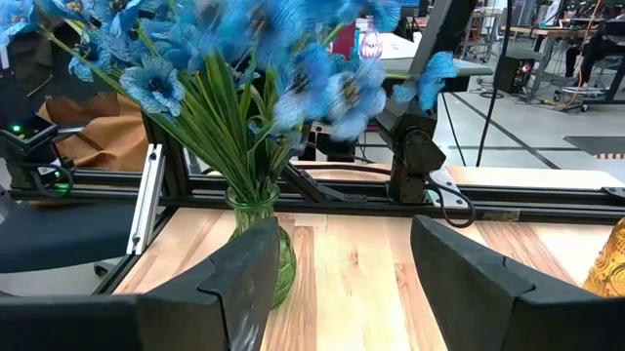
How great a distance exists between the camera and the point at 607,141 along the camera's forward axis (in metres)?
3.06

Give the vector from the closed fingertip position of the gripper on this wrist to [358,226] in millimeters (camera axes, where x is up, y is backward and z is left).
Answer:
(-54, -355, -52)

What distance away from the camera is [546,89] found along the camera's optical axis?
14.684ft

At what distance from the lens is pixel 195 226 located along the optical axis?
1.521ft

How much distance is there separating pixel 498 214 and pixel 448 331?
18.08 inches

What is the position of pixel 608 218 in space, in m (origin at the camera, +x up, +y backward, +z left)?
(-0.062, -0.467, -0.438)

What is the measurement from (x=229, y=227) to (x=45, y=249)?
70.7cm

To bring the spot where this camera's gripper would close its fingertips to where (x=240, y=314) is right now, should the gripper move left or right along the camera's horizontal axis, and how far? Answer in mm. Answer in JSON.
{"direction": "left", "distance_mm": 27}

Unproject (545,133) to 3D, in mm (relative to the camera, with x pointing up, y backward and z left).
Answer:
(461, -3250, -2385)

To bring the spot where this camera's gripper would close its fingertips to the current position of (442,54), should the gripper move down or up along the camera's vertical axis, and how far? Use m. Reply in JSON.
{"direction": "up", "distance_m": 0.169}

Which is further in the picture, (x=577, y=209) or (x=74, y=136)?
(x=74, y=136)

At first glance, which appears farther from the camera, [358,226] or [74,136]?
[74,136]

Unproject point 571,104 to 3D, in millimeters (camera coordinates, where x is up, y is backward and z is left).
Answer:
(914, -3922, -3214)

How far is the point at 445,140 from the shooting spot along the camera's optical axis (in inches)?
121.37

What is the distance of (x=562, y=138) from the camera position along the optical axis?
10.216ft

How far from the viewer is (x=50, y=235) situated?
0.85 m

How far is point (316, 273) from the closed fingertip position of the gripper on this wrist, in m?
0.29

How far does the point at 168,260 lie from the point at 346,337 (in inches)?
9.55

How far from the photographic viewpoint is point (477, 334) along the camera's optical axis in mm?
69

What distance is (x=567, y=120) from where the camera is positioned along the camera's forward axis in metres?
3.61

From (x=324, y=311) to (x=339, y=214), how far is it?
0.18 metres

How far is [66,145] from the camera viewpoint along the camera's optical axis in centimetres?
99.1

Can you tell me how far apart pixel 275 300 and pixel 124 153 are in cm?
92.2

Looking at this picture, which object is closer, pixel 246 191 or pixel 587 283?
pixel 246 191

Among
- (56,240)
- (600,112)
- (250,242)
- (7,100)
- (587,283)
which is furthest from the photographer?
(600,112)

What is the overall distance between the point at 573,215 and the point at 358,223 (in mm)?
324

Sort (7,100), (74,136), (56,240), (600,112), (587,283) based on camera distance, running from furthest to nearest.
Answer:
(600,112), (74,136), (56,240), (7,100), (587,283)
